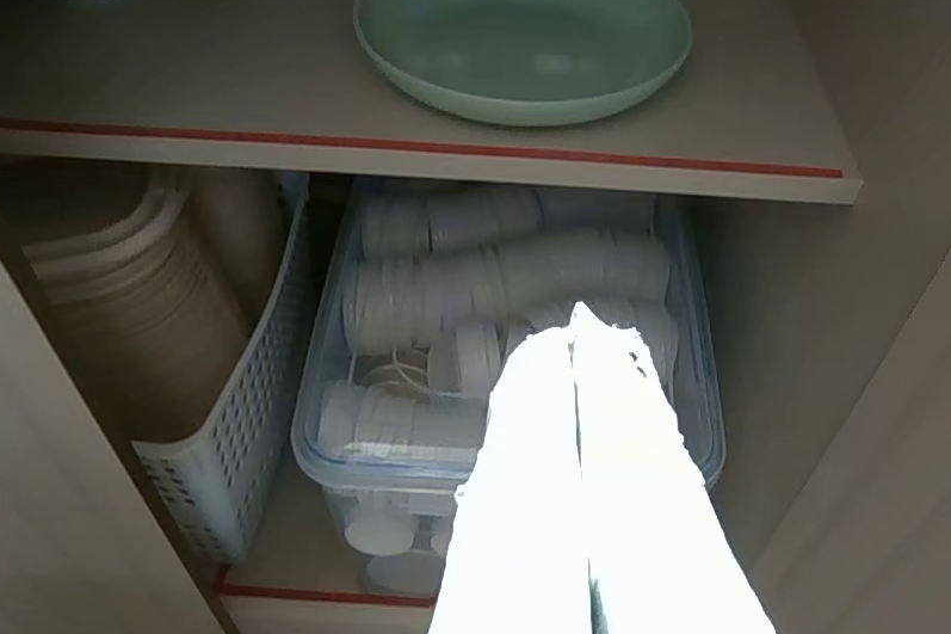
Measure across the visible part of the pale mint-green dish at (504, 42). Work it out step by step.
Actual span ~ 19.5 cm
Edges: (359, 42), (692, 42)
Span in pixels = 692 - 359 = 333 px
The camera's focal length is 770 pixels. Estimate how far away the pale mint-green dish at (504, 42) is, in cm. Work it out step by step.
Depth = focal length * actual span / span in pixels = 770 * 19.5 / 333 = 45.1 cm
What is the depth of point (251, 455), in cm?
67.2
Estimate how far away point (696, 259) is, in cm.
66.9
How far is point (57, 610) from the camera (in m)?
0.619
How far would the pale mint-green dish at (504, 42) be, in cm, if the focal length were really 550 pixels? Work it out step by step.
Depth = focal length * actual span / span in pixels = 550 * 19.5 / 333 = 32.2 cm
